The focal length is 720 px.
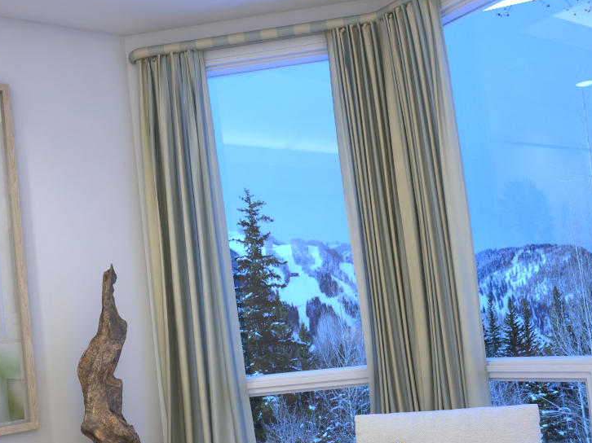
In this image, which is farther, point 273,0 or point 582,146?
point 273,0

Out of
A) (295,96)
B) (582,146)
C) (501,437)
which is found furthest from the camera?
(295,96)

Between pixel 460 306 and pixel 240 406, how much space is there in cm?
107

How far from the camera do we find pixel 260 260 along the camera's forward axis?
3405mm

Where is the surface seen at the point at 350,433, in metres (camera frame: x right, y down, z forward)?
(0.25, 0.96, 3.22)

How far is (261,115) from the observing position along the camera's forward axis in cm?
349

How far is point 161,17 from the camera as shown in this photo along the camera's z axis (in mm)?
3356

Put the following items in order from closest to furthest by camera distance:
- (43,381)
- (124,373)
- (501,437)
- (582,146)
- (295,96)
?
(501,437), (582,146), (43,381), (124,373), (295,96)

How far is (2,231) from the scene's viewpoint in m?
2.99

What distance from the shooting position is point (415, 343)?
315 cm

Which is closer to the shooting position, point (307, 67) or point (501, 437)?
point (501, 437)

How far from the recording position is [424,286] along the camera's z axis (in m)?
3.15

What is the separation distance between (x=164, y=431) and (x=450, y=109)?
192 cm

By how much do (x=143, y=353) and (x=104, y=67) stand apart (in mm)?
1350

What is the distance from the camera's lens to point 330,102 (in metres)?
3.46

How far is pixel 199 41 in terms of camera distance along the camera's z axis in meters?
3.39

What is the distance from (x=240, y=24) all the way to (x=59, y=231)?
4.20ft

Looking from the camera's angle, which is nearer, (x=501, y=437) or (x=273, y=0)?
(x=501, y=437)

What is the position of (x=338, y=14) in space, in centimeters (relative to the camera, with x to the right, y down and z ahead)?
(20, -95, 343)

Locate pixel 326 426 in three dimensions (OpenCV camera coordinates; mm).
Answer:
(140, 932, 3228)

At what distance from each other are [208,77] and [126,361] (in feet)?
4.62

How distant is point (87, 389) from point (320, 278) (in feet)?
3.81

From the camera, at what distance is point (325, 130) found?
11.3 ft
